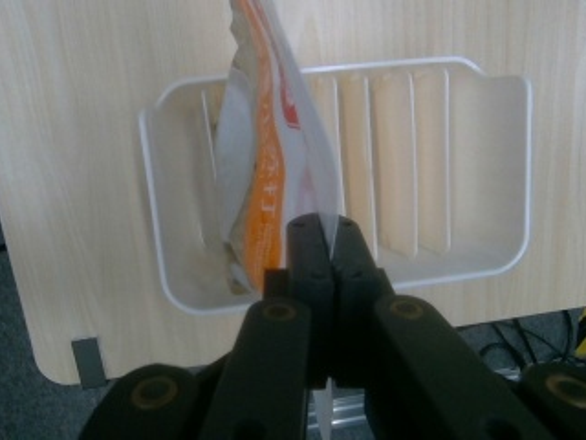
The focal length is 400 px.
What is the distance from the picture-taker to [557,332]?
1156 millimetres

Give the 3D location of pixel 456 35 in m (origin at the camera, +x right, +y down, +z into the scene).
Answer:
(0.132, -0.148, 0.323)

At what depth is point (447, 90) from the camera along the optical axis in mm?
308

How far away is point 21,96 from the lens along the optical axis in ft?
0.927

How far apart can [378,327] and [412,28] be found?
309 millimetres

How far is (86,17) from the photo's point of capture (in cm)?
27.8

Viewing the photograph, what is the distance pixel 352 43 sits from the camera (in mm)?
311

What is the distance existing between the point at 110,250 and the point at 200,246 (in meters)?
0.072

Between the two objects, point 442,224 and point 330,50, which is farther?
point 442,224

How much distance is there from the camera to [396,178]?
1.090 feet

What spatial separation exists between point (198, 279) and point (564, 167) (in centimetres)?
34.0

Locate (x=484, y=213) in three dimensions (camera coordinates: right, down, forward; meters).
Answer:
(0.149, -0.005, 0.314)

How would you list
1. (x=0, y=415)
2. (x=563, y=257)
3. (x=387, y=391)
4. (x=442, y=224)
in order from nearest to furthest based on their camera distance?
(x=387, y=391), (x=442, y=224), (x=563, y=257), (x=0, y=415)

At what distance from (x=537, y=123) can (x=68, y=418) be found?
3.888 feet

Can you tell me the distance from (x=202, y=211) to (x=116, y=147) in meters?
0.081

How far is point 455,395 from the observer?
53 mm

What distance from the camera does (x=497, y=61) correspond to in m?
0.334

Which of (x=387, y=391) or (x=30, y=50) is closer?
(x=387, y=391)

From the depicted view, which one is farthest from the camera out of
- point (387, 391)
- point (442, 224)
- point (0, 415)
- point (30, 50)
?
point (0, 415)

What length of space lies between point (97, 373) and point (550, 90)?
457mm

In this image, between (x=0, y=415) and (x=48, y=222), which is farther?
(x=0, y=415)

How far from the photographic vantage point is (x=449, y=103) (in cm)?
31.7

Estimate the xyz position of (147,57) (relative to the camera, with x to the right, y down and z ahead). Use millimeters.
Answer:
(-107, -120, 289)
